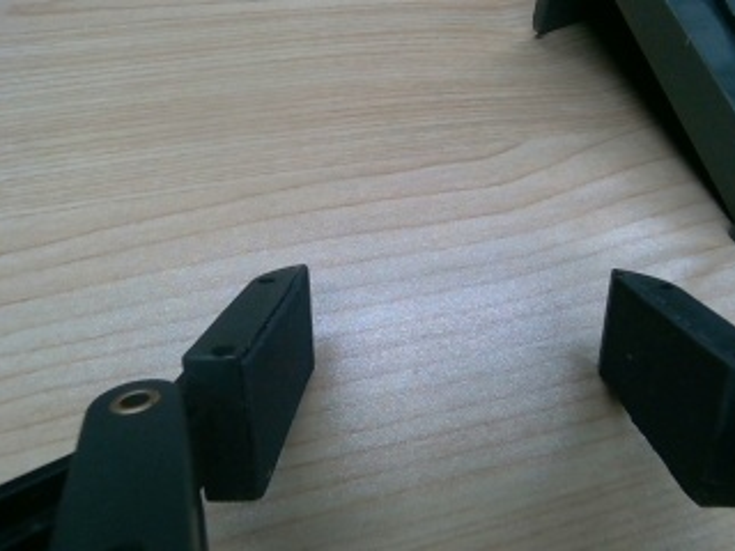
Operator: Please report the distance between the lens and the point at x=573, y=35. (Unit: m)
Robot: 0.162m
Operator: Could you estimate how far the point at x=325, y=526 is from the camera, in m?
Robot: 0.097m
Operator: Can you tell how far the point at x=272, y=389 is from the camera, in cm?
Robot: 7.5cm
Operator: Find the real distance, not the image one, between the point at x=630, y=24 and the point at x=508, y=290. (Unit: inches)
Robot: 3.3in
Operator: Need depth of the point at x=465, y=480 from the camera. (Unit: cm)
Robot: 9.8cm
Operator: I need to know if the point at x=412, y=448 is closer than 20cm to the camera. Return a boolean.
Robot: true
